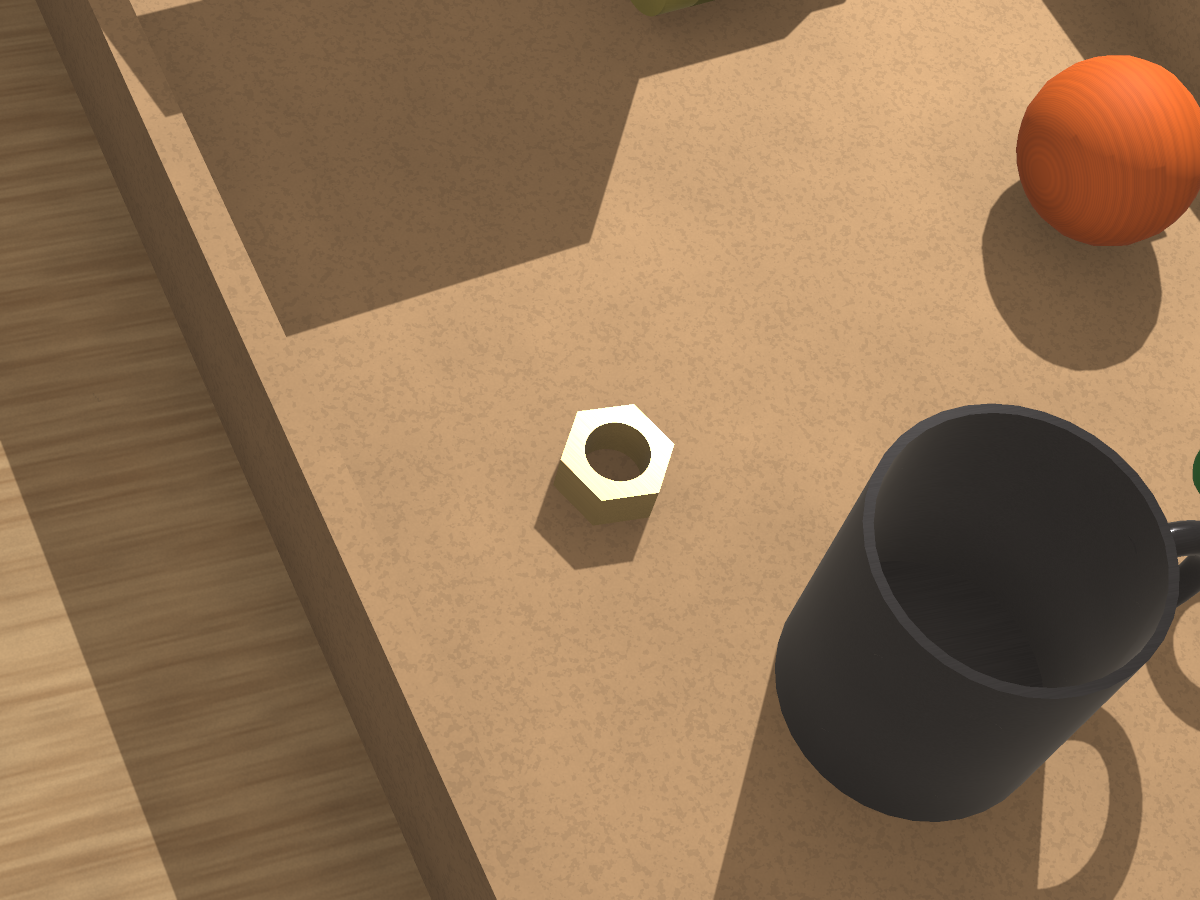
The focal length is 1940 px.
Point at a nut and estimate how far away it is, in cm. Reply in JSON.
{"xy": [625, 439], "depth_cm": 61.6}
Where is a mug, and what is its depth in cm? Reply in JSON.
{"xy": [996, 591], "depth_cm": 61.0}
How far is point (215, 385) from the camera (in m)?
0.597
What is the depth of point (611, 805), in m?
0.564
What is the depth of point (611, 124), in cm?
68.8
